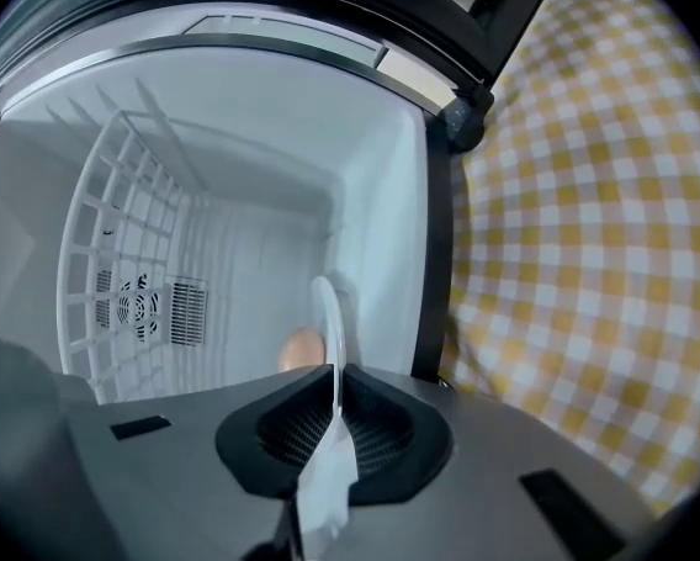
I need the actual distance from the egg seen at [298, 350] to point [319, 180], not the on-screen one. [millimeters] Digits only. 161
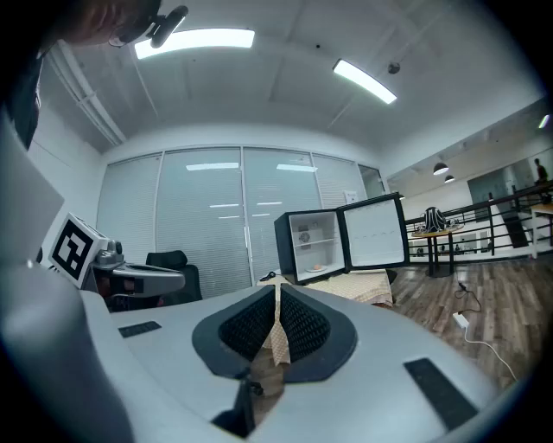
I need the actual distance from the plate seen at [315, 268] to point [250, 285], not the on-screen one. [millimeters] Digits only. 867
